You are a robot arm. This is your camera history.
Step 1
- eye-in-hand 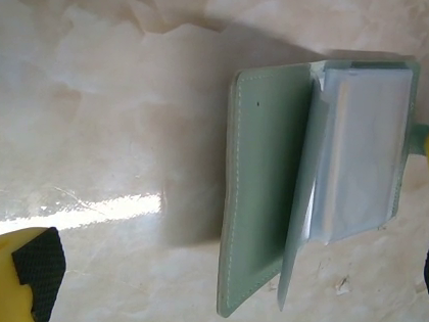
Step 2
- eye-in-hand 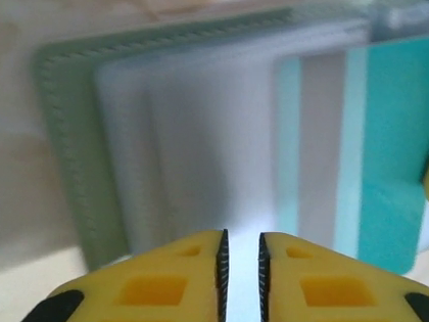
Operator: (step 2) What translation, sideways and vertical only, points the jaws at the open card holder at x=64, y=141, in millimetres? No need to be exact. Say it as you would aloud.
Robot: Left by thirty-nine millimetres / up by twenty-seven millimetres.
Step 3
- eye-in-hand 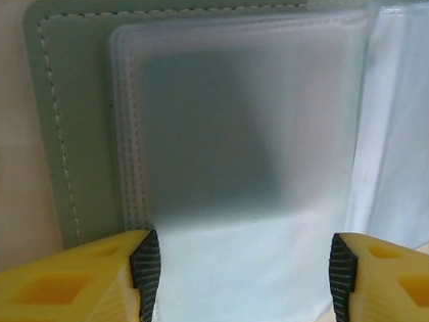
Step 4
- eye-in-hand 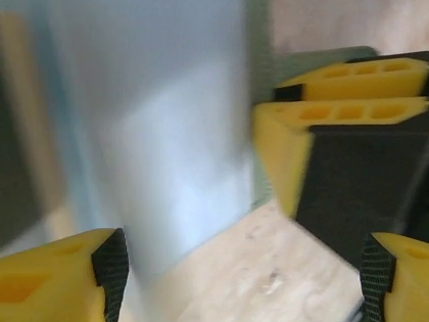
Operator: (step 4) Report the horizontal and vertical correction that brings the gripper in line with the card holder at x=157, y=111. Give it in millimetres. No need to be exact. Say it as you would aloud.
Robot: Left by twenty-seven millimetres / up by sixteen millimetres.
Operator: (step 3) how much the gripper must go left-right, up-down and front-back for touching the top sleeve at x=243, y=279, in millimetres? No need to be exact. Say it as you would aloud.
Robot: Left by zero millimetres / down by twenty millimetres / forward by nine millimetres.
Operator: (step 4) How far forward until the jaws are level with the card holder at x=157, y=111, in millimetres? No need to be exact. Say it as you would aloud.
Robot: Forty millimetres.
